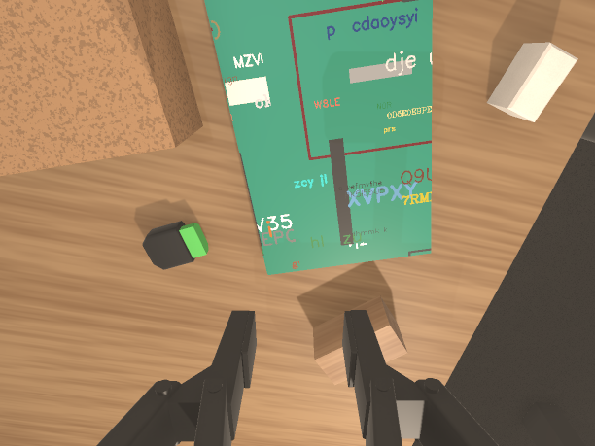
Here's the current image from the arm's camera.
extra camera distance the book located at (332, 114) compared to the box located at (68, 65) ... 50 millimetres.
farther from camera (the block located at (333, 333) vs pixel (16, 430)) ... Pixel (16, 430).
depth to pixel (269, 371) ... 329 millimetres.
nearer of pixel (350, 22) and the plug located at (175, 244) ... Pixel (350, 22).
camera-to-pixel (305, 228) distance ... 249 millimetres.
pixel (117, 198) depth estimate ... 257 millimetres.
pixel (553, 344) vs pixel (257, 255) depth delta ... 914 millimetres.
